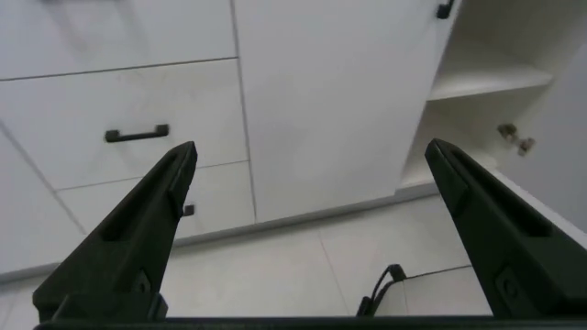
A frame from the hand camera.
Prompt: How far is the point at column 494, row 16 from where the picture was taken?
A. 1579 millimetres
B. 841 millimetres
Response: B

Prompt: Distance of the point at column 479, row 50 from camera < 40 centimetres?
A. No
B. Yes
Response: A

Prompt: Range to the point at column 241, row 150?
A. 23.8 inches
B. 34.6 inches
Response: A

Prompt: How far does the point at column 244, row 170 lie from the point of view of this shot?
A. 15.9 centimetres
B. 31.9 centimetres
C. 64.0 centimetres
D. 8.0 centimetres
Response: C

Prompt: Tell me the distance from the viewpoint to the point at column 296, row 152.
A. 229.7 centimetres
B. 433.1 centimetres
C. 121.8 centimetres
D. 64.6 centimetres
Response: D

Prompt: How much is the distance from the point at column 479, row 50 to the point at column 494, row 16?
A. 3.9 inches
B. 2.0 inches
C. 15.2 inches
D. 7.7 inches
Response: A

